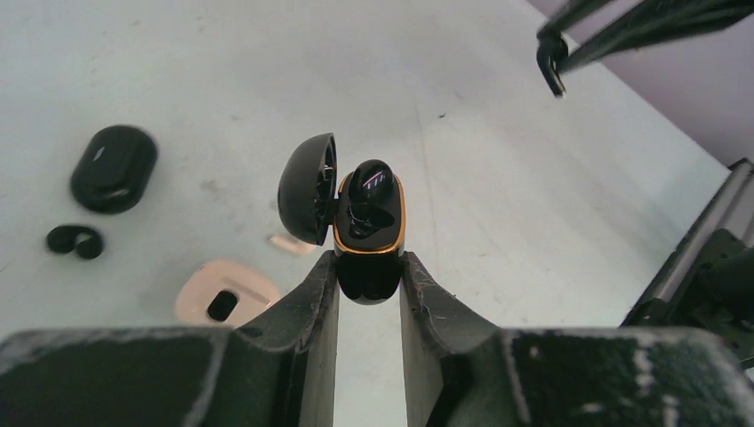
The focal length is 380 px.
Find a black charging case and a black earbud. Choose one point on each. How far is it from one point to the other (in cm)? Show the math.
Black charging case: pixel (118, 159), depth ≈ 23.7 cm
Black earbud: pixel (69, 237), depth ≈ 21.8 cm
Difference across the image ≈ 5.0 cm
Depth difference = 23.7 - 21.8 = 1.9 cm
Straight-line distance = sqrt(difference across the image^2 + depth difference^2) = sqrt(5.0^2 + 1.9^2) = 5.3 cm
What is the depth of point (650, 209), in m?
0.422
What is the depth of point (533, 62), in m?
0.524
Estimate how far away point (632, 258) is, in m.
0.370
